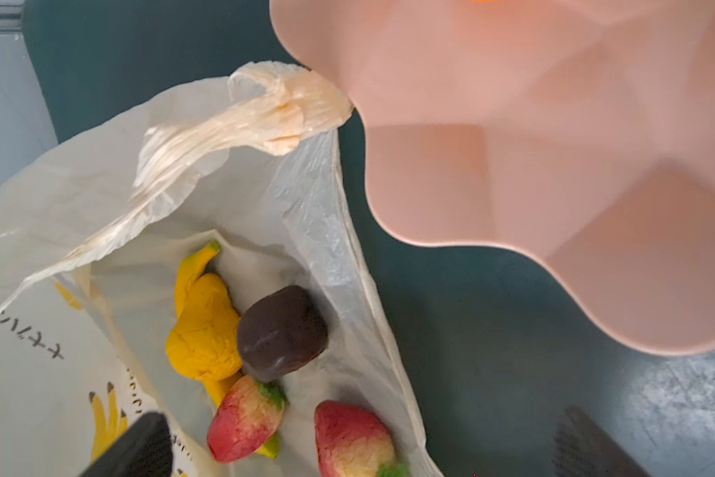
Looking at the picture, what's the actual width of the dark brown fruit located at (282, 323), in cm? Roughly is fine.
6 centimetres
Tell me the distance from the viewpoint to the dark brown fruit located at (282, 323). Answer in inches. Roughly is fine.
12 inches
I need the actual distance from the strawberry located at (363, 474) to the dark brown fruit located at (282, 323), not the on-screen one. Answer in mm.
100 millimetres
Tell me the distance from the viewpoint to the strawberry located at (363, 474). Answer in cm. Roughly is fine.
28 centimetres
